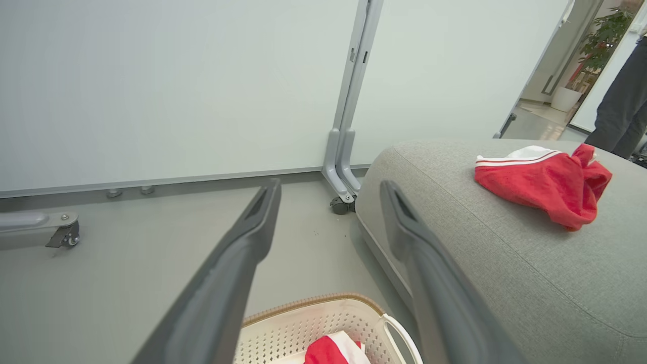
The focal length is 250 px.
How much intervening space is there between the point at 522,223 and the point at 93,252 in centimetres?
91.7

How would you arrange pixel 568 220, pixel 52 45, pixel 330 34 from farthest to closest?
pixel 330 34, pixel 52 45, pixel 568 220

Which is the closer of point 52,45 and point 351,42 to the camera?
point 52,45

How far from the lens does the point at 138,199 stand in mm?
755

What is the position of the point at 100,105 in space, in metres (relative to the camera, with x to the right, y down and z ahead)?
(-0.533, -0.162, 0.571)

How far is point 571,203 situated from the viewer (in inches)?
14.01

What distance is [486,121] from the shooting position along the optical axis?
4.069 feet

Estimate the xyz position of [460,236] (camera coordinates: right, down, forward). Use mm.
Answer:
(236, 109, 418)

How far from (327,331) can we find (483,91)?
1185mm

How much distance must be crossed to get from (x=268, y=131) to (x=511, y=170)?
64.1cm

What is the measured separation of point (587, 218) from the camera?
1.132ft

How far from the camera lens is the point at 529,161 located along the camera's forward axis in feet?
1.368

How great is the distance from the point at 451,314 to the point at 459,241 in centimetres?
42.2

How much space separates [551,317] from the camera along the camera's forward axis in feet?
1.003

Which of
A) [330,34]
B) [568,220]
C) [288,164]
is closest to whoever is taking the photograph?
[568,220]

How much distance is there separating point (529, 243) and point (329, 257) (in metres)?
0.469

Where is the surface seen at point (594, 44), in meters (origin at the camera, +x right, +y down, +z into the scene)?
(3.392, -1.613, 2.848)

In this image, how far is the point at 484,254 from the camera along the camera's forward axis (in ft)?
1.256

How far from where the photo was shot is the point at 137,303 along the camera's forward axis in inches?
20.08

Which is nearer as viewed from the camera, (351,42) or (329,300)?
(329,300)

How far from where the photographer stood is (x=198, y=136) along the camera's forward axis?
0.711m

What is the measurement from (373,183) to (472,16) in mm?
759

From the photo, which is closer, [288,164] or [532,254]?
[532,254]
